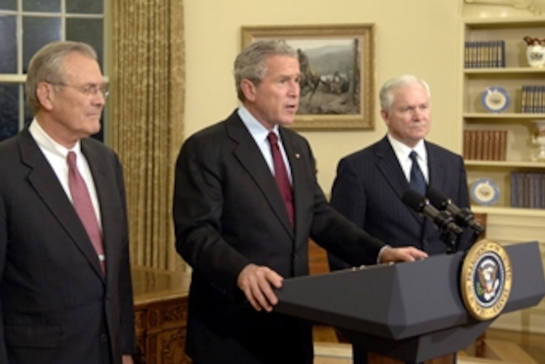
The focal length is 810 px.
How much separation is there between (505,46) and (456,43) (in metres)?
0.41

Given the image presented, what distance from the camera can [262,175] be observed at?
2258 mm

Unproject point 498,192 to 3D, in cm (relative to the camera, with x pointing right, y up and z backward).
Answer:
(175, -8, -629)

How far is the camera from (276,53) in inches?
88.5

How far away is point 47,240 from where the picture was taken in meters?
1.98

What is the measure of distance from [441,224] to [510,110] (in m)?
4.74

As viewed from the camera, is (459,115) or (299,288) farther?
(459,115)

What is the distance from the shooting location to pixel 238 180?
7.32 feet

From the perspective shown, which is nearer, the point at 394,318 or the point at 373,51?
the point at 394,318

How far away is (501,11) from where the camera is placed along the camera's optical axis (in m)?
6.24

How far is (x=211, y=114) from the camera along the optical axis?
674 centimetres

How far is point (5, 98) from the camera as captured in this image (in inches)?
272

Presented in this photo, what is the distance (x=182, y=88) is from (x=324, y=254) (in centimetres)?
182

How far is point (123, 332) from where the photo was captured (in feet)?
7.50

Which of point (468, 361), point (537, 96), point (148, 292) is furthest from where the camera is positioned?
point (537, 96)

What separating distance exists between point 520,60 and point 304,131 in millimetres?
1771

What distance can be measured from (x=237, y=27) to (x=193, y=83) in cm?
59

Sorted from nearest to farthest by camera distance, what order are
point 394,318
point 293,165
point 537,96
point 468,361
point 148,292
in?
point 394,318 → point 293,165 → point 148,292 → point 468,361 → point 537,96

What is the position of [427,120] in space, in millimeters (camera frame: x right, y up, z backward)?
(576, 229, -3012)

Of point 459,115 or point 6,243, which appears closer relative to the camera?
point 6,243

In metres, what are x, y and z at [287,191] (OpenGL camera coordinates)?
(0.04, -0.03, -2.32)

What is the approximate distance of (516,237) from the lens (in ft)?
19.7

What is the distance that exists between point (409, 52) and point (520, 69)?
2.80 ft
